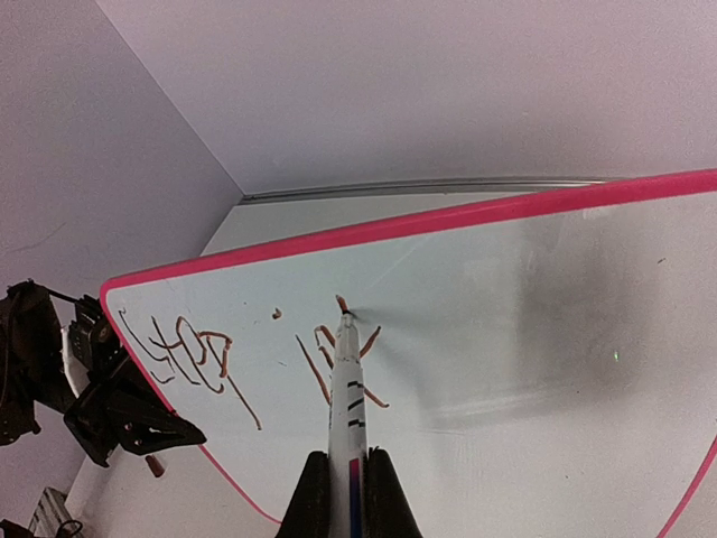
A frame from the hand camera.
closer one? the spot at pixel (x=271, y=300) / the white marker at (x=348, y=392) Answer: The white marker at (x=348, y=392).
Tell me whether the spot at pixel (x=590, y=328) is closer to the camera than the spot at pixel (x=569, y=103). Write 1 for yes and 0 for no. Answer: 1
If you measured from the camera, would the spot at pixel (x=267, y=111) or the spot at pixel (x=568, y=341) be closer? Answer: The spot at pixel (x=568, y=341).
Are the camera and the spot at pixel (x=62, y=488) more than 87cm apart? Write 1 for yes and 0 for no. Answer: 0
